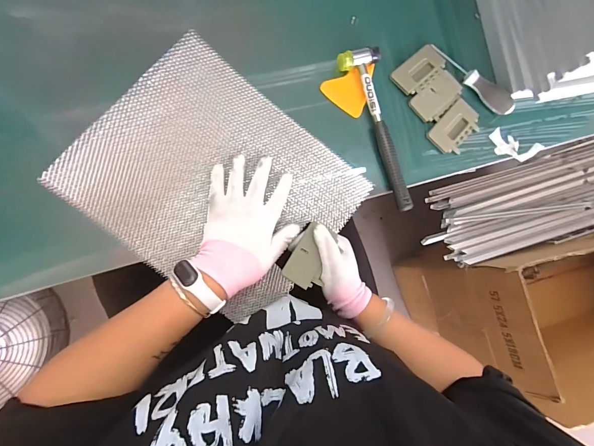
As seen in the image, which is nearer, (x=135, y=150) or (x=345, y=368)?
(x=345, y=368)

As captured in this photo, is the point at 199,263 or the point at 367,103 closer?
the point at 199,263

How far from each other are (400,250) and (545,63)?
0.808 metres

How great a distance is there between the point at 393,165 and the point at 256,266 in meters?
0.242

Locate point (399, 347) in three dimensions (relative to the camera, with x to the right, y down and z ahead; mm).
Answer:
(130, 159, 399)

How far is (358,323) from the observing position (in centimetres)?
41.7

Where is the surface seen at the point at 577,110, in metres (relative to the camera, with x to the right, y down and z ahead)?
(0.502, -0.202, 0.560)

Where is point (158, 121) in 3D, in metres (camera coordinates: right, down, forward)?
(-0.182, -0.134, 0.412)

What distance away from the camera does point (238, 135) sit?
436 millimetres

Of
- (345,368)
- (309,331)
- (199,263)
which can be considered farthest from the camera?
(199,263)

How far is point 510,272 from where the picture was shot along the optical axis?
54.5cm

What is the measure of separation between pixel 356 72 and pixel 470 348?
0.633 m

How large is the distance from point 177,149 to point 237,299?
218 millimetres

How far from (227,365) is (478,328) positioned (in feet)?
1.936

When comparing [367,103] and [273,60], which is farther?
[273,60]

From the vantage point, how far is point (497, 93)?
0.481 m

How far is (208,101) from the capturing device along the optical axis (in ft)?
1.404

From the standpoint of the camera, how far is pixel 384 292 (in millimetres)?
1247

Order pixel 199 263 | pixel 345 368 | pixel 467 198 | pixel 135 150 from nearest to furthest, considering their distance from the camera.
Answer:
pixel 345 368, pixel 199 263, pixel 135 150, pixel 467 198

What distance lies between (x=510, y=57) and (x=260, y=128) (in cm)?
39.5

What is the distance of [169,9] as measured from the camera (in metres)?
0.645

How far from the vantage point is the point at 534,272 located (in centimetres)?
81.9

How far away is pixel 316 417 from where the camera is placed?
24.4cm
